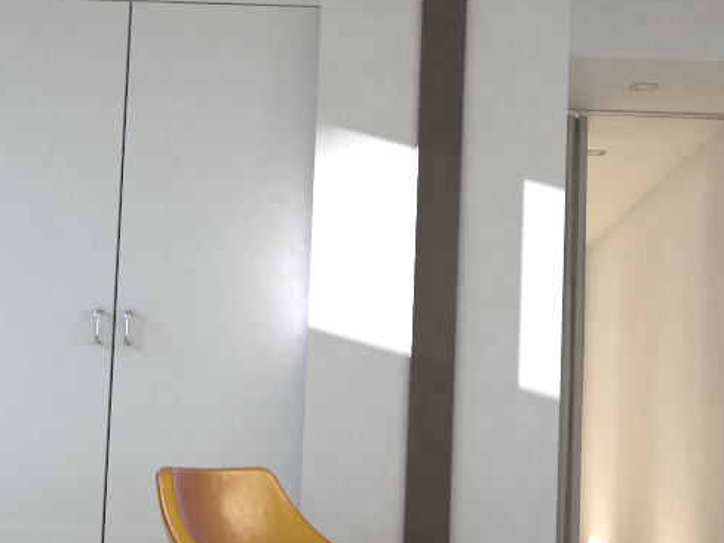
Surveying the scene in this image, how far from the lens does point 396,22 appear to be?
169 inches

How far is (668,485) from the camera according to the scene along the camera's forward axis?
6.84 metres

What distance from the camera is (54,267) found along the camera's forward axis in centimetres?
434

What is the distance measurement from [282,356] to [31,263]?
885mm

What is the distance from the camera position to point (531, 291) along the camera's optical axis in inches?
164

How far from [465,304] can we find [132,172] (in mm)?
1189

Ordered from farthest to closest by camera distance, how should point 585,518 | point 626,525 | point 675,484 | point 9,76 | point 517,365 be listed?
1. point 585,518
2. point 626,525
3. point 675,484
4. point 9,76
5. point 517,365

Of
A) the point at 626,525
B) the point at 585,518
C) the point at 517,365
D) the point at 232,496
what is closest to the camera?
the point at 232,496

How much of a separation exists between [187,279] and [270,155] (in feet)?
1.63

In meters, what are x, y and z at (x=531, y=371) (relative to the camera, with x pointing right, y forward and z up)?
(0.53, 4.13, -0.32)

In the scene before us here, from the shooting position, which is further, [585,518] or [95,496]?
[585,518]

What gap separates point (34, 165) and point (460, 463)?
5.62 feet

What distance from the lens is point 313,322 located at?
4.16m

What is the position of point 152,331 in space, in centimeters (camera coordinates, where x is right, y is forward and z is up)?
(-69, 432, -20)

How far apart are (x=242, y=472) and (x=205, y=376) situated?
0.55m

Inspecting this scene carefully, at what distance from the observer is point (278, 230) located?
171 inches

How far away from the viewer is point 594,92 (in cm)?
559

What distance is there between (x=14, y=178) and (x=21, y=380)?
67 cm

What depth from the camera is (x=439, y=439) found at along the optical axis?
4.09 meters

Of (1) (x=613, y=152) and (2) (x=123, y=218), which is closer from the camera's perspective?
(2) (x=123, y=218)

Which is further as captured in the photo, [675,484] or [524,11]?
[675,484]

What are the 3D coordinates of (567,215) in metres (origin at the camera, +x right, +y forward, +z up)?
(0.90, 5.81, 0.24)

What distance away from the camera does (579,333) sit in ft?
18.8
